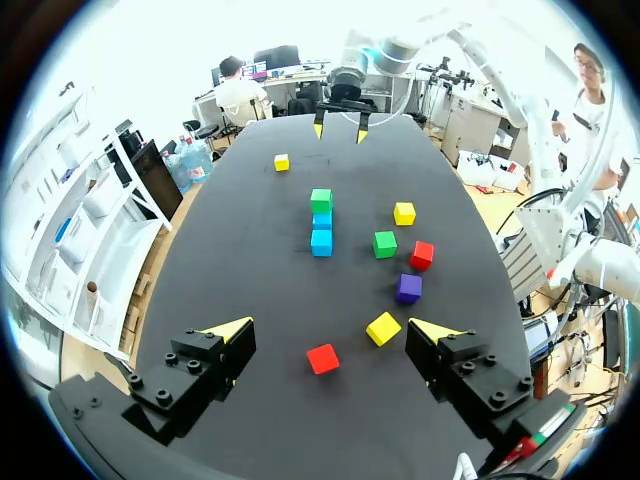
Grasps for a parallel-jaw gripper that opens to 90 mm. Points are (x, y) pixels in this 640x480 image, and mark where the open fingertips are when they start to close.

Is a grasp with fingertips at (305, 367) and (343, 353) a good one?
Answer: Yes

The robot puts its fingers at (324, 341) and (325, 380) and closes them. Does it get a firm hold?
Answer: Yes

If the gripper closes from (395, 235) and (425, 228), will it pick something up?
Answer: No

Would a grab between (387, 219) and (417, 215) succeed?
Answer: Yes

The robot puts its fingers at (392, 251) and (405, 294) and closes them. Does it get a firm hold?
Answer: No

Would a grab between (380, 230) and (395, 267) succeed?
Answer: Yes

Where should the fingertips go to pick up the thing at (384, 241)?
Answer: [[380, 270], [385, 229]]

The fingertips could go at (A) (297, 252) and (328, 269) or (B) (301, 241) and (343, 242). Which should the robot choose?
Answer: B

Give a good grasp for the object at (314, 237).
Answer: [[306, 246], [337, 246]]

